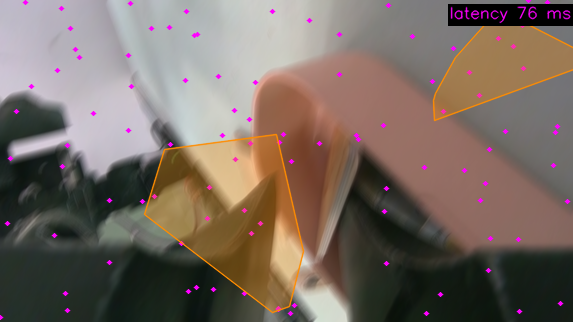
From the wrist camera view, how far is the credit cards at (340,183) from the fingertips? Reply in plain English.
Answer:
The credit cards at (340,183) is 0.028m away.
